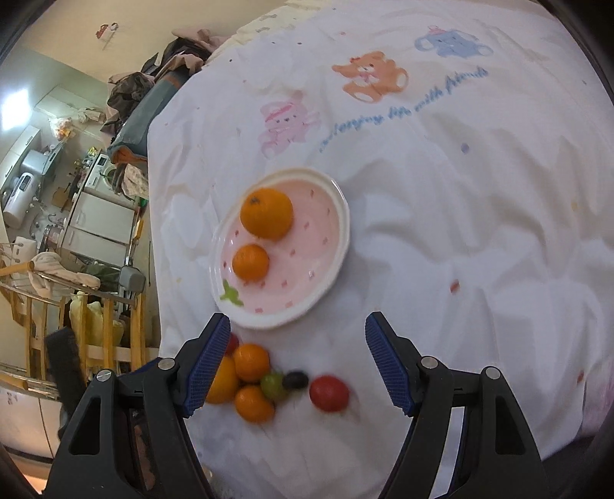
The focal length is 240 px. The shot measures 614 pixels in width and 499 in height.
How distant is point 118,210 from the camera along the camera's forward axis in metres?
2.088

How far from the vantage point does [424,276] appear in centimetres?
17.6

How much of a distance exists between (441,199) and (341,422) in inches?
8.55

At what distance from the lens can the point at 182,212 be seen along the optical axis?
1.340 feet

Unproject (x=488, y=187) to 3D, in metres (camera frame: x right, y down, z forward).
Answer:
(0.168, -0.060, 0.151)

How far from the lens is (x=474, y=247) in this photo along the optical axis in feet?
0.519

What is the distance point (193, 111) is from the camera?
0.527 meters

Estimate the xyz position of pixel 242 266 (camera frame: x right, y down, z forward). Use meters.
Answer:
(-0.064, 0.013, 0.267)

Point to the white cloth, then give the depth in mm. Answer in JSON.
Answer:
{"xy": [480, 238], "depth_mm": 156}

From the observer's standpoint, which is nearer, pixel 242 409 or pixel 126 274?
pixel 242 409

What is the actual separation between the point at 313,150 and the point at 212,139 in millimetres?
269

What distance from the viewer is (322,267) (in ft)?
0.779

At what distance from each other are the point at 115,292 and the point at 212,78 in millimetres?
2160

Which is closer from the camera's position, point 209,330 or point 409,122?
point 209,330

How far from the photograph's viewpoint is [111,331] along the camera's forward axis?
3.858 feet

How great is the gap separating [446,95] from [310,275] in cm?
27.1

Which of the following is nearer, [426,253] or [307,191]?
[426,253]

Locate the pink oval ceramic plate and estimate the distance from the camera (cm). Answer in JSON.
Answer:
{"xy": [338, 215], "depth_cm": 23.2}

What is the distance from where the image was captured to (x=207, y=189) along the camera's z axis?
39.0 cm
